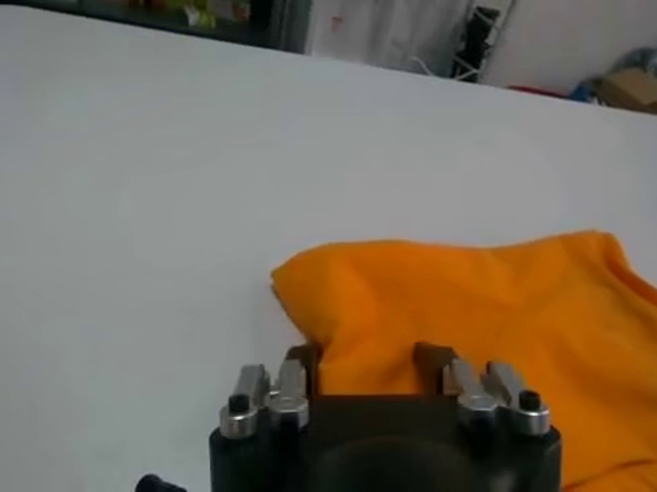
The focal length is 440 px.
camera-to-pixel (501, 349) distance: 258 mm
sensor-to-shirt at pixel (506, 321) distance: 267 mm
est. distance pixel (193, 127) to the shirt at pixel (506, 321): 279 mm
farther object (pixel (610, 165) | pixel (460, 171)): Pixel (610, 165)
pixel (193, 127) vs pixel (101, 202) depth delta: 85 mm
